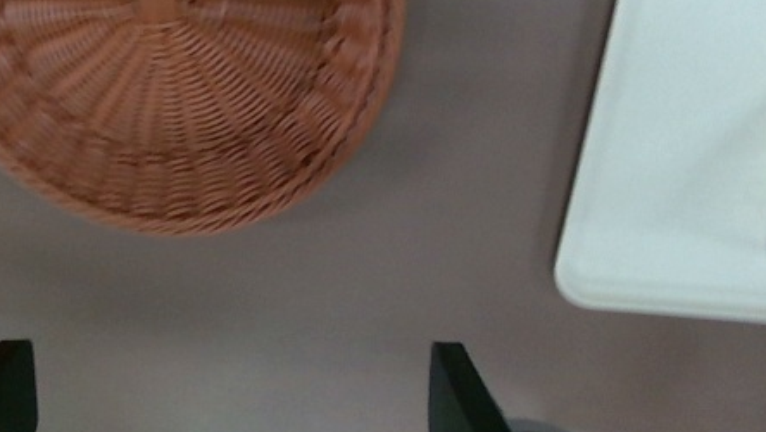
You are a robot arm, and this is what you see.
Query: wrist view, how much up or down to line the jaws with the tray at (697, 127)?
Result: up 12 millimeters
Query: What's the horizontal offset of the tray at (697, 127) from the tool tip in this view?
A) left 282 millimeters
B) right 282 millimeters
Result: B
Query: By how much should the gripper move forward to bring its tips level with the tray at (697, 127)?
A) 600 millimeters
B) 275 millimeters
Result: B
